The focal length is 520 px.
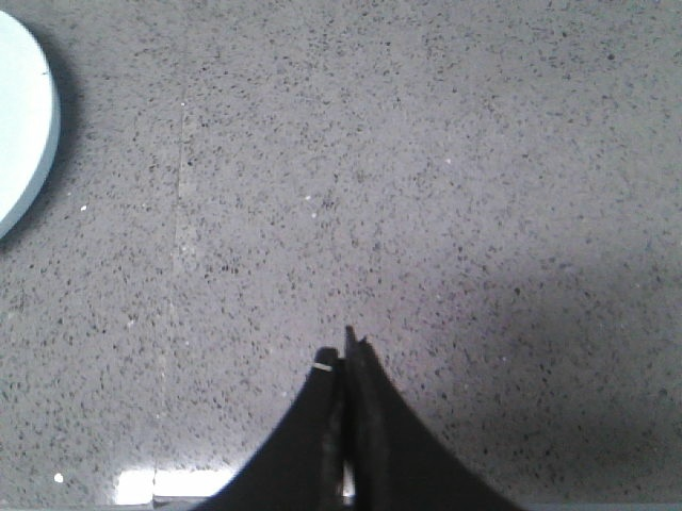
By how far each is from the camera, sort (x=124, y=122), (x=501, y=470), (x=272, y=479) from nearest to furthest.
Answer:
1. (x=272, y=479)
2. (x=501, y=470)
3. (x=124, y=122)

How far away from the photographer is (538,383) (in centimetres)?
24.1

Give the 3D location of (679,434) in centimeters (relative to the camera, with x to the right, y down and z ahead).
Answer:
(14.7, 8.3, 22.7)

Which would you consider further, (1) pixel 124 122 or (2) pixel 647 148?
(1) pixel 124 122

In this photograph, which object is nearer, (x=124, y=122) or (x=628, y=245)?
(x=628, y=245)

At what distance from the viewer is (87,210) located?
297 millimetres

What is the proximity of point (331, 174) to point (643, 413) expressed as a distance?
185mm

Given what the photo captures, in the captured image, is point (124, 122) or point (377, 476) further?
point (124, 122)

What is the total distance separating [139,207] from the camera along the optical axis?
29.4 centimetres

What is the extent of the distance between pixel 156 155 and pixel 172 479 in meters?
0.17

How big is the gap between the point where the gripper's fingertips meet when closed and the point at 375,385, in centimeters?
2.5

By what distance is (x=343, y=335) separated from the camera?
258mm

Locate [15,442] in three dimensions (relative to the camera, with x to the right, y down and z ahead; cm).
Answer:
(-16.0, 9.9, 26.3)

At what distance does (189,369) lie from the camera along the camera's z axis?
263 millimetres

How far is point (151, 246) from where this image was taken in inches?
11.24

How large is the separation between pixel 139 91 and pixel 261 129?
8.3 cm

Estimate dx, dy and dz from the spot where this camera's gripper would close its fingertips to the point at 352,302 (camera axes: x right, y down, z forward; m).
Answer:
(0.004, -0.002, 0.146)

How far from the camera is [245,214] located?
284mm

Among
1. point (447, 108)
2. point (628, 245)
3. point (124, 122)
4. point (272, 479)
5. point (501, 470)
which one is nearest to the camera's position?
point (272, 479)

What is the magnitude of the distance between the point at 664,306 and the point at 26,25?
1.328ft

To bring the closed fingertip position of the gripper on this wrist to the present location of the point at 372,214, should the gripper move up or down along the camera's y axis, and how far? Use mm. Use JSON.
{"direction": "up", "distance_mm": 47}

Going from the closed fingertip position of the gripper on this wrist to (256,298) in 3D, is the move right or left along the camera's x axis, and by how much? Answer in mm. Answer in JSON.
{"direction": "left", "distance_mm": 45}

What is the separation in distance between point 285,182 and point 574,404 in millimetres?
178

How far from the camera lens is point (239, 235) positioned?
0.28 metres

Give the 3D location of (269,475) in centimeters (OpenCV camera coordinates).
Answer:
(-0.9, 3.0, 6.9)

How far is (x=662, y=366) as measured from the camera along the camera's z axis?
0.775ft

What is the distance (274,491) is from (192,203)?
0.795 feet
